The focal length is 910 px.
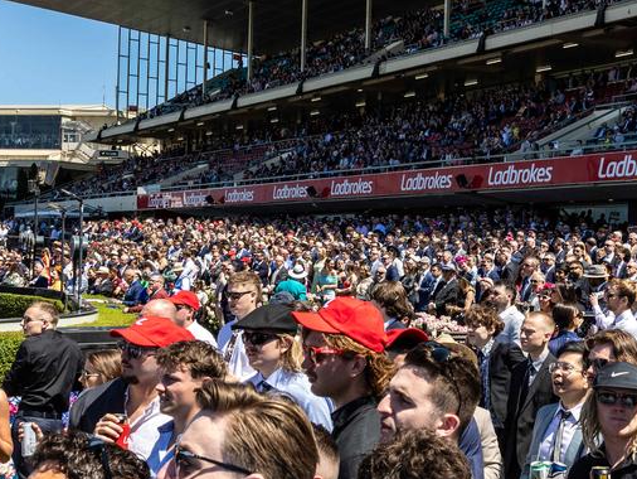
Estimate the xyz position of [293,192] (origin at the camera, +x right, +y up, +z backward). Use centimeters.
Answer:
(-104, 200, -3895)

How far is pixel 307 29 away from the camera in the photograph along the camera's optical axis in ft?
175

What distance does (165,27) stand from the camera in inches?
2344

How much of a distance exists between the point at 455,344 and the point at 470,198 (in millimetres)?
27930

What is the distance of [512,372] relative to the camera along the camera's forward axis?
6.89 m

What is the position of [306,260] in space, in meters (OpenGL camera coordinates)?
(-0.28, -0.50, -21.67)

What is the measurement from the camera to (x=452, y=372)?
374 cm

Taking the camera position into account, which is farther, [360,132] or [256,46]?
[256,46]

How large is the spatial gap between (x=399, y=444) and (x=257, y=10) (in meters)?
53.0

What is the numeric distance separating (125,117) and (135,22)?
910 centimetres

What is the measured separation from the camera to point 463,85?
42040mm

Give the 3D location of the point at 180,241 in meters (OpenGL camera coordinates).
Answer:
(-4.62, -0.07, -30.76)

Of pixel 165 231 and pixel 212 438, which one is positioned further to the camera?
pixel 165 231

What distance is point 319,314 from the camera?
14.1 feet

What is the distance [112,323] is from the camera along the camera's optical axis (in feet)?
54.1

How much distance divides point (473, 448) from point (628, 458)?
1.05 meters

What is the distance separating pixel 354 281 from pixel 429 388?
12.1 meters

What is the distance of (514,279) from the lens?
1630cm

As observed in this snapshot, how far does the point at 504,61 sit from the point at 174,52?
105 feet

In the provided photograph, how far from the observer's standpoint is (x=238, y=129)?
56145 mm

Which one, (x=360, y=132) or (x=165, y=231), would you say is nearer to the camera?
(x=165, y=231)

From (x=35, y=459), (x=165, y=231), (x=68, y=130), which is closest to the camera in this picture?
(x=35, y=459)

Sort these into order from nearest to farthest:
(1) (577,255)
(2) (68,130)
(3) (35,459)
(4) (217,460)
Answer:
(4) (217,460) → (3) (35,459) → (1) (577,255) → (2) (68,130)
